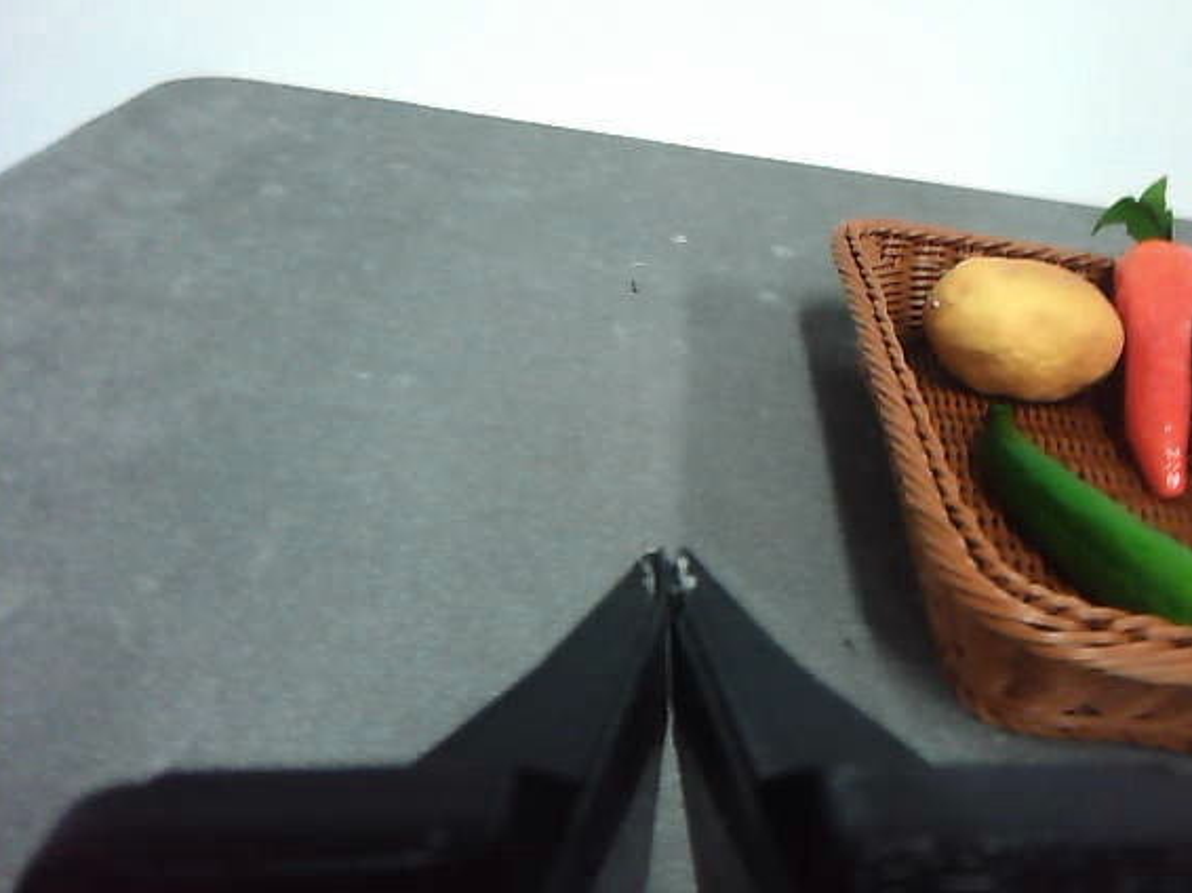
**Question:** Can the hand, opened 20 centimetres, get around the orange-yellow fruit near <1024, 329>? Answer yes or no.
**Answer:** yes

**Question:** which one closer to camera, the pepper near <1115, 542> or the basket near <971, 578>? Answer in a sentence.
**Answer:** Between the pepper near <1115, 542> and the basket near <971, 578>, the one that comes first in depth is the basket.

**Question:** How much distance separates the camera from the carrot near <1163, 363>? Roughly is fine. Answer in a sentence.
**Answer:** From the viewpoint of this photo, the carrot near <1163, 363> is 41 centimetres away.

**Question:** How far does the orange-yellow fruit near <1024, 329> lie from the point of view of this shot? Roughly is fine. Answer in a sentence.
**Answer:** Along the camera's viewing axis, the orange-yellow fruit near <1024, 329> is 40 centimetres out.

